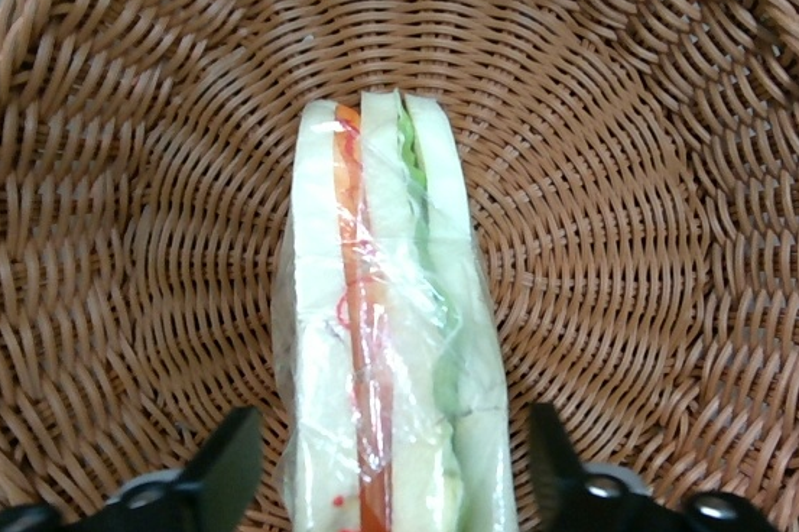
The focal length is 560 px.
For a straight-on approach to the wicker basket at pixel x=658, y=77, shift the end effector 9.5 cm right and 9.5 cm up.
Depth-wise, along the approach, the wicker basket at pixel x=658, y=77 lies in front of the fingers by 5.6 cm.
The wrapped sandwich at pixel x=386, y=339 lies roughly 4.1 cm from the fingertips.
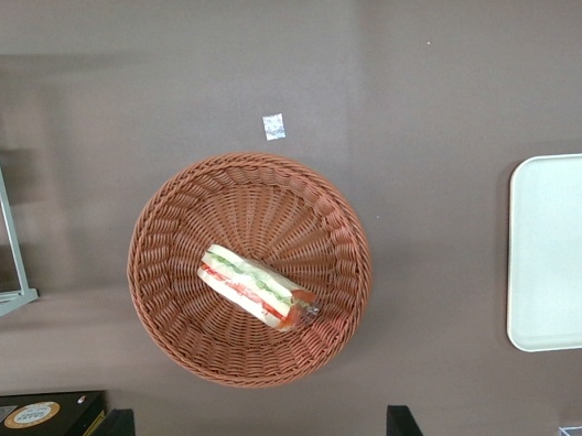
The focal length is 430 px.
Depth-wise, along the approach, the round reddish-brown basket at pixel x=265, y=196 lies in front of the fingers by 39.8 cm.
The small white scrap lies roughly 43.9 cm from the fingertips.
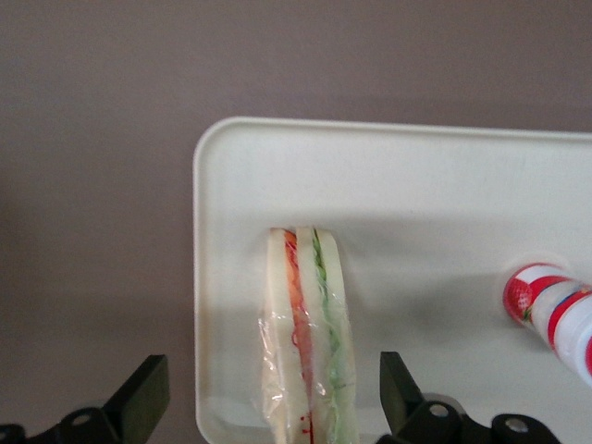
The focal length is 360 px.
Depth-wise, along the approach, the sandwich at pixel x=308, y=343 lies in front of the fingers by 4.7 cm.
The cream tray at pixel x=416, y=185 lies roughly 15.8 cm from the fingertips.
